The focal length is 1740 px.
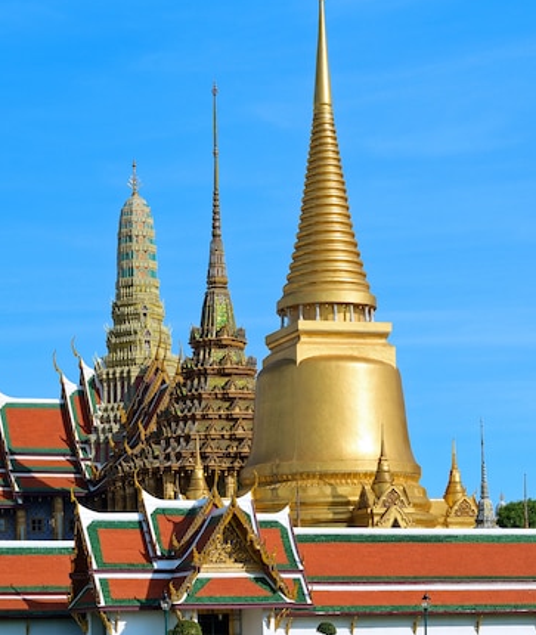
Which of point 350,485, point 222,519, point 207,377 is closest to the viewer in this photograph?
point 222,519

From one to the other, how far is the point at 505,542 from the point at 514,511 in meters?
29.0

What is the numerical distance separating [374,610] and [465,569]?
3738 mm

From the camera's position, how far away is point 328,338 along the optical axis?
60779 mm

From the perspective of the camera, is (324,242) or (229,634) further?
(324,242)

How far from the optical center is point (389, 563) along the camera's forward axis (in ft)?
148

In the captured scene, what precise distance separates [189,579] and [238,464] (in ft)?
120

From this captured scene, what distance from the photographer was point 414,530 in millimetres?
46904

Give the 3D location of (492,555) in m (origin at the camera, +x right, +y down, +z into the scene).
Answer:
(6.01, 6.38, 46.42)

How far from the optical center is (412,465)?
197 feet

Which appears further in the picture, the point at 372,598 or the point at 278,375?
the point at 278,375

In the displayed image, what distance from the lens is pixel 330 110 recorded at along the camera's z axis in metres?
63.1

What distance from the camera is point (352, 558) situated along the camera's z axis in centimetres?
4492

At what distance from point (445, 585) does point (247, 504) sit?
5.99m

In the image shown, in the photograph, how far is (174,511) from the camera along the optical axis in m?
44.1

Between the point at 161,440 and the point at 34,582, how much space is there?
33.5 m

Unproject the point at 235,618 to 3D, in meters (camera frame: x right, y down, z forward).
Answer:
(-0.79, 7.28, 42.03)

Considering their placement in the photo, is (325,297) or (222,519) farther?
(325,297)

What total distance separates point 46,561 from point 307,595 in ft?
29.5

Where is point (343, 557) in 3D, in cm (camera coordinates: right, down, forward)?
(195, 621, 4493)

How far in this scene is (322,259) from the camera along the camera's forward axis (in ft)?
201

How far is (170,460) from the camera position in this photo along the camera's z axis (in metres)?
77.7

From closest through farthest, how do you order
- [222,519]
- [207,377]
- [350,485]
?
[222,519], [350,485], [207,377]
